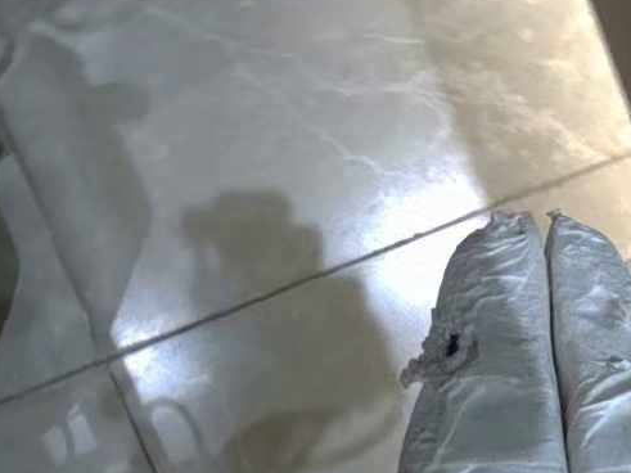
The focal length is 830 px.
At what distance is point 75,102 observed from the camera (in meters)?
0.687

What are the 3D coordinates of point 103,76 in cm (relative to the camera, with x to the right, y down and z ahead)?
(-15.7, -12.1, 68.6)

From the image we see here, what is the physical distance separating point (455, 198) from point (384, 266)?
0.079 metres

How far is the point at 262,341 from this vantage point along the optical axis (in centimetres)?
67.6

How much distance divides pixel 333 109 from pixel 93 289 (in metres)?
0.233

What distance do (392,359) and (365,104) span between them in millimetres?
204

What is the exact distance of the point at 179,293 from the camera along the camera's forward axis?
2.233 feet

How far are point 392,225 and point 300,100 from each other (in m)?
0.122

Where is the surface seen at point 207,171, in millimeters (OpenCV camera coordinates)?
(-80, -50, 680)

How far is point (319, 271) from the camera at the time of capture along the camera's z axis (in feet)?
2.210

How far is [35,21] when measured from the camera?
0.689 m

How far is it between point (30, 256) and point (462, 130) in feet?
1.144

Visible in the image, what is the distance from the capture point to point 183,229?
26.81 inches

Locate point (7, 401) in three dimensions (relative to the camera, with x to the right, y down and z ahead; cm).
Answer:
(-23.4, 12.9, 68.9)

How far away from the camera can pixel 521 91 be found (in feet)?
2.181

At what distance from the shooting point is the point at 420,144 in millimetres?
670

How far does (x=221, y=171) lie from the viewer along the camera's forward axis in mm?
679

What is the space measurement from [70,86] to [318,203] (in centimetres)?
20.6
